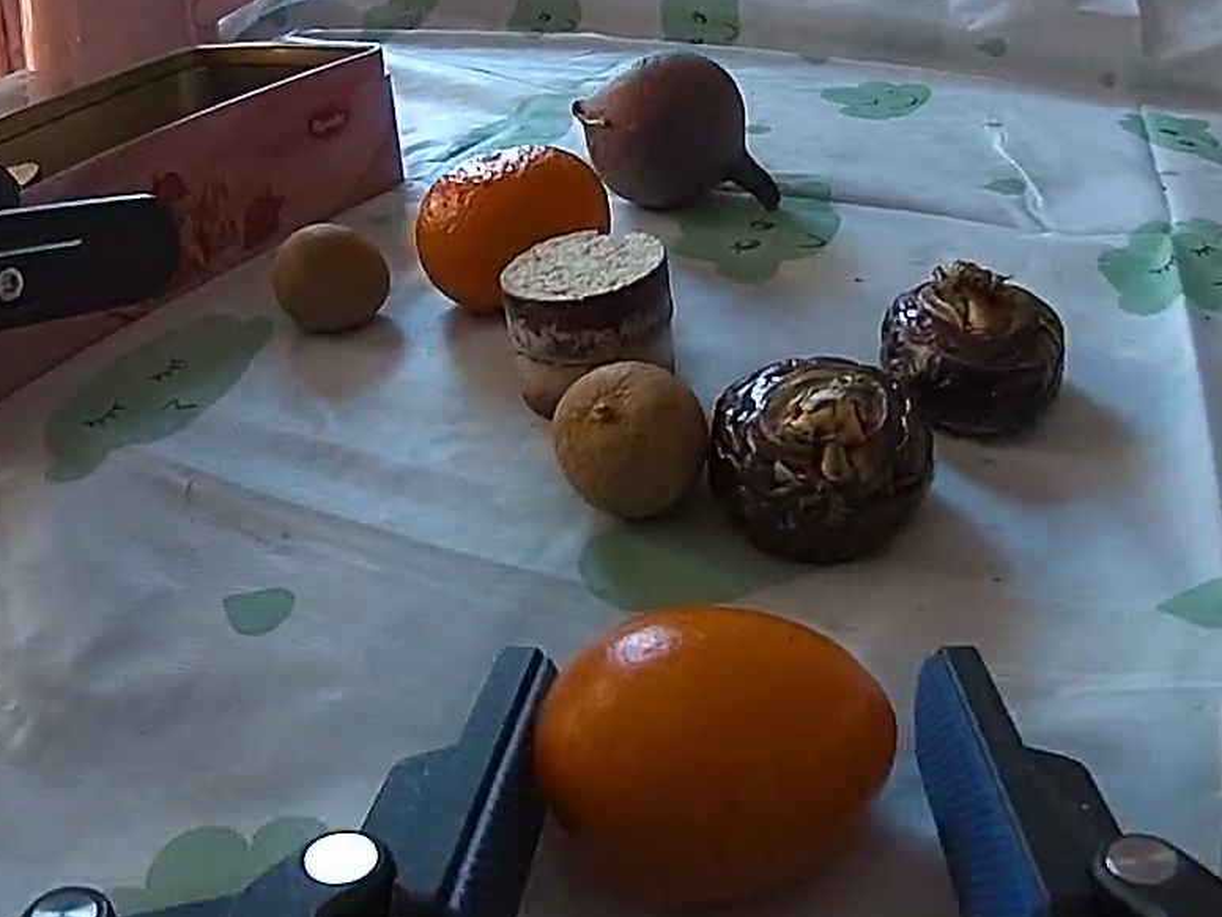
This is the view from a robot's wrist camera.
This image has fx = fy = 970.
For the small tan fruit at [627, 429], the width is 2.5 cm.
Relative to the camera, the small tan fruit at [627, 429] sits at a depth of 14.9 cm.
Along the camera's viewing axis, the brown fruit at [662, 123] is 25.5 cm out.
